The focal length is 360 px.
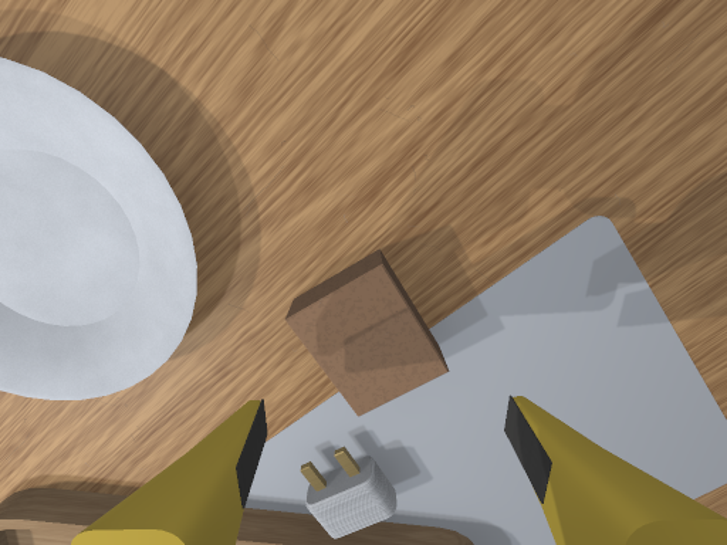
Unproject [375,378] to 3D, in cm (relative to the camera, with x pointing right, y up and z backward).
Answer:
(0.6, -4.9, -16.6)

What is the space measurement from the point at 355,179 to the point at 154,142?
88 millimetres

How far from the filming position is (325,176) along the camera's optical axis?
16.0cm

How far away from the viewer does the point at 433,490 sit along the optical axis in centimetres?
22.2

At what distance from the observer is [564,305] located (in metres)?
0.182

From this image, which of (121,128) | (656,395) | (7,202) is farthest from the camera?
(656,395)

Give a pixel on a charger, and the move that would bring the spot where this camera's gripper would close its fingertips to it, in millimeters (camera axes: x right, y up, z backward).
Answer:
[350, 494], offset (-16, -65, -54)

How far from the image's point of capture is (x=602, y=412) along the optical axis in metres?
0.204

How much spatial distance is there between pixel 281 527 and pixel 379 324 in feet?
0.511

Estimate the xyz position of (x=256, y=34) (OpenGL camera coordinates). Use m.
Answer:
(-0.042, 0.094, -0.142)

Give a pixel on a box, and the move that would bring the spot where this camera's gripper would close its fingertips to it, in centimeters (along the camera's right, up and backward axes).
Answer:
(367, 334), offset (-0.8, 2.9, -1.7)

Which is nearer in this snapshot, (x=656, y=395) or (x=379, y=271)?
(x=379, y=271)

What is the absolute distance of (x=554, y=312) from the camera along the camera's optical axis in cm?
18.3

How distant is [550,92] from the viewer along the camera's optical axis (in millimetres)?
150

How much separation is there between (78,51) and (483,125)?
16.7 cm

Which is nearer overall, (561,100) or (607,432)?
(561,100)

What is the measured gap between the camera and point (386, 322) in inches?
6.16

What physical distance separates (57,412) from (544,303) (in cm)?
27.0

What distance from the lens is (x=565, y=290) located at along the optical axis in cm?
17.9

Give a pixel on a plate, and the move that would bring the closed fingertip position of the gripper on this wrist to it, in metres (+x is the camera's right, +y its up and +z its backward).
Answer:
[84,247], offset (-0.138, 0.067, -0.024)
